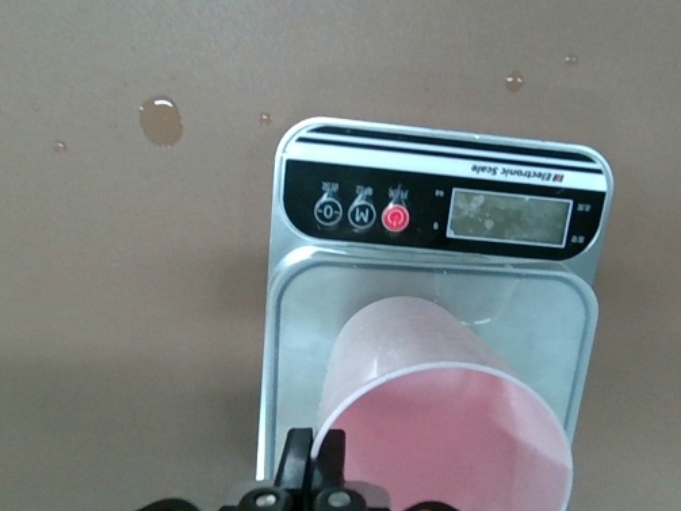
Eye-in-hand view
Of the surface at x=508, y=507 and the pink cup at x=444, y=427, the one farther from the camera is the pink cup at x=444, y=427.
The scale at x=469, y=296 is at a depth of 23 centimetres.
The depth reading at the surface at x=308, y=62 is 23 centimetres.
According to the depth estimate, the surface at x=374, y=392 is 25 centimetres from the camera.
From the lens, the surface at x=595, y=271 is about 24 centimetres away.
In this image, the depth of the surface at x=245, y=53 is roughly 23 centimetres.
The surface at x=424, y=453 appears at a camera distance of 21 centimetres.
